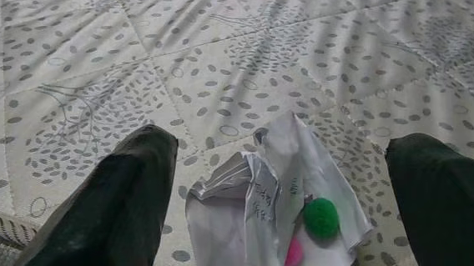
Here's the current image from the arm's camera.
Where should a robot be, right or left of the green ball, to pull it away from the side edge of the picture it's nearest?
=> left
Suppose you set the white bag @ 234,234 and the green ball one over the other. Which one could be fully concealed beneath the other, the green ball or the white bag @ 234,234?
=> the green ball
Would a sticker reading 'bigger of the pair' be misplaced if it went on the green ball rather than the white bag @ 234,234?
=> yes
